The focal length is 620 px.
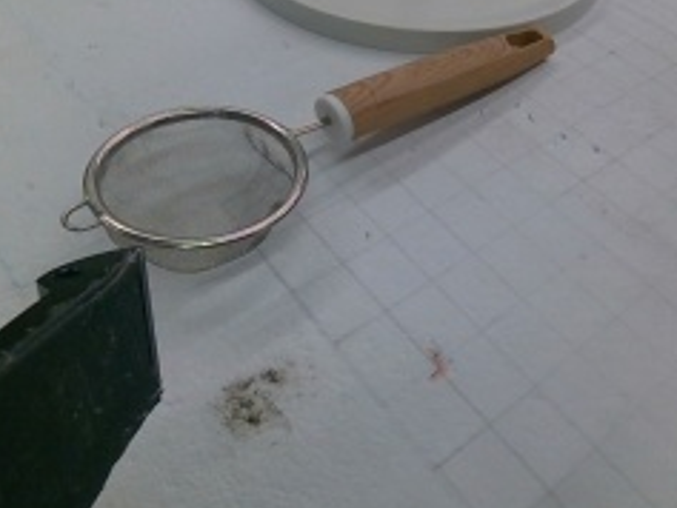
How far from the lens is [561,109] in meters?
0.258

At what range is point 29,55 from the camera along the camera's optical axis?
283mm

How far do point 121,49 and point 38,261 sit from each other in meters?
0.119

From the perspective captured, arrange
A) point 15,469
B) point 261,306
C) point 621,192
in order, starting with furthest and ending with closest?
point 621,192
point 261,306
point 15,469

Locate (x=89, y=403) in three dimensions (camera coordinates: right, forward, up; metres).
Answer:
(-0.030, 0.079, -0.018)

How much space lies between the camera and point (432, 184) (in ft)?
0.762

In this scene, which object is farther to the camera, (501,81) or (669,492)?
(501,81)

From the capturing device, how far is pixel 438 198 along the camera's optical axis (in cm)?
22.8

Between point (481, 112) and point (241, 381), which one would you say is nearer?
point (241, 381)

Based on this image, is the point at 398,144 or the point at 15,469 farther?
the point at 398,144

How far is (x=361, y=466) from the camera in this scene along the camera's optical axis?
169 mm

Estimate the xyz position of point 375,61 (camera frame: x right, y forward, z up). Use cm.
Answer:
(1.7, 27.8, 8.7)

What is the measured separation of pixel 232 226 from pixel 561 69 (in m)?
0.167

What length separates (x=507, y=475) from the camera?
6.56 inches

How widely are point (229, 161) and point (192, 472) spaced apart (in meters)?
0.117

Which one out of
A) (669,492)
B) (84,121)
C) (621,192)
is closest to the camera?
(669,492)

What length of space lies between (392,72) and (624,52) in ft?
0.420

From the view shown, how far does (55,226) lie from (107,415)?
0.517 ft

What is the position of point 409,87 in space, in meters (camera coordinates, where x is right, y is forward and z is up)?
(0.028, 0.233, 0.064)

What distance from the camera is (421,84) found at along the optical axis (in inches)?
9.29

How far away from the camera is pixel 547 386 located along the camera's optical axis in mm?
181

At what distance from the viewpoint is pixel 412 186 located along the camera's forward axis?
231 millimetres

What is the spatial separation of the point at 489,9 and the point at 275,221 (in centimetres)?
16.6
